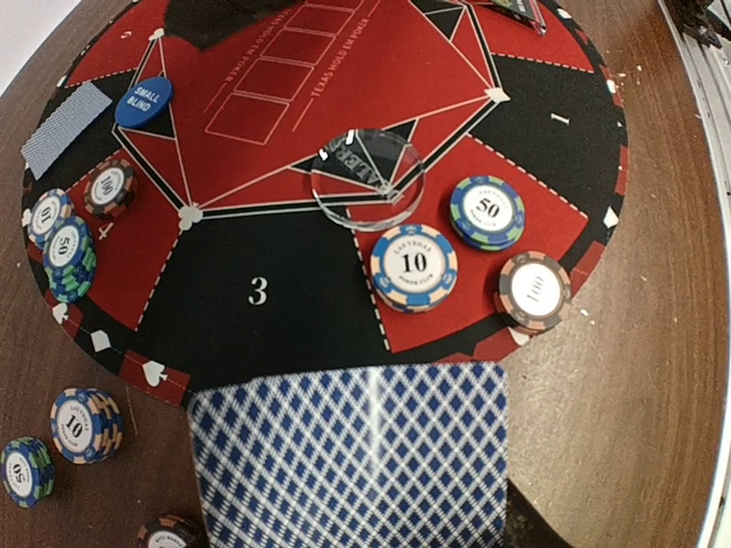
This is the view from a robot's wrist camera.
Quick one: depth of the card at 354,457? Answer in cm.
6 cm.
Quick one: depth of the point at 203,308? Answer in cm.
18 cm.
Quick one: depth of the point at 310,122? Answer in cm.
22 cm.
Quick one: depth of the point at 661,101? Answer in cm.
24 cm.
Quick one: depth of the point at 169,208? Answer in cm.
20 cm.
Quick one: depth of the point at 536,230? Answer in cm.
20 cm.
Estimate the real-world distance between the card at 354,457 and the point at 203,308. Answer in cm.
15 cm.
